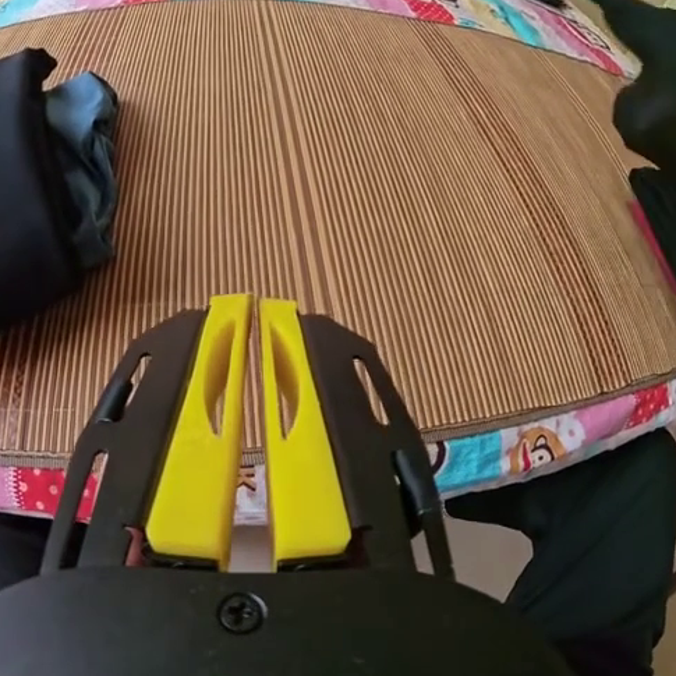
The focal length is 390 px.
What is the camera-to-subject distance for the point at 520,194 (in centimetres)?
49.5

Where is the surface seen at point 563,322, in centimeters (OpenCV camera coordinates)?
(26.4, -1.4, 42.7)

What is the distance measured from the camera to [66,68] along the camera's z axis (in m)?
0.408

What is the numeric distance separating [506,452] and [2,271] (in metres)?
0.463

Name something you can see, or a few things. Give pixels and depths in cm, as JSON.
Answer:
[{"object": "bamboo mat", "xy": [367, 183], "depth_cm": 43.4}]

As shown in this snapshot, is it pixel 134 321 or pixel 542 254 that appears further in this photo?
pixel 542 254

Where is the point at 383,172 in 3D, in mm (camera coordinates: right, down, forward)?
(60, -195, 447)

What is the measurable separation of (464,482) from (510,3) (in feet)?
4.210

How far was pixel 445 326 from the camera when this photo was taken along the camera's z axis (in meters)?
0.386

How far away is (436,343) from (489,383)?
66mm

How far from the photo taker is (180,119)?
1.345 feet

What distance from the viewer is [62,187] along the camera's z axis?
10.54 inches

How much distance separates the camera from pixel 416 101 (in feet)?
1.717

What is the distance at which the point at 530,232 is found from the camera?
46.9cm

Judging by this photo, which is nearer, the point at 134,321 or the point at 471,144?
the point at 134,321

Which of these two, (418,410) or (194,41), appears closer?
(418,410)

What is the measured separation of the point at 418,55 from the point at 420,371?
1.891 feet

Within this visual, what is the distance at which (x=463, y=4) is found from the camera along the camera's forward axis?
766 millimetres
